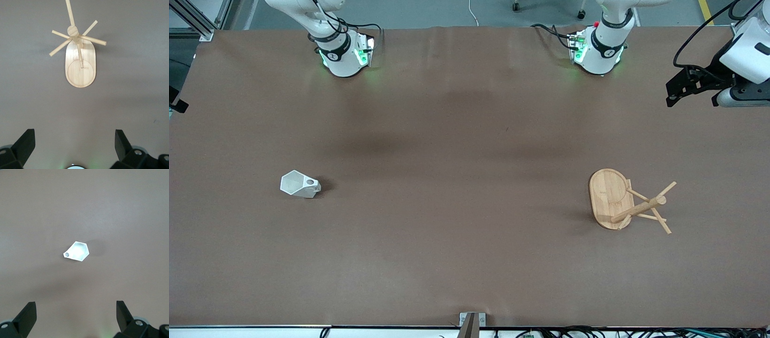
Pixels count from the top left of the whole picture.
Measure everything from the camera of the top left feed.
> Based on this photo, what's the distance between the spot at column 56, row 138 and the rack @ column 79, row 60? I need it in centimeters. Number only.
41
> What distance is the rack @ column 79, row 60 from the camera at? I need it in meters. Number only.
0.60
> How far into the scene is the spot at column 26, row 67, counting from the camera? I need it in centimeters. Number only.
63
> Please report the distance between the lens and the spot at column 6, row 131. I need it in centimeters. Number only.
69
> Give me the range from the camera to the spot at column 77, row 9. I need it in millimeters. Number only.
584
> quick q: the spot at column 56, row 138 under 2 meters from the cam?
yes
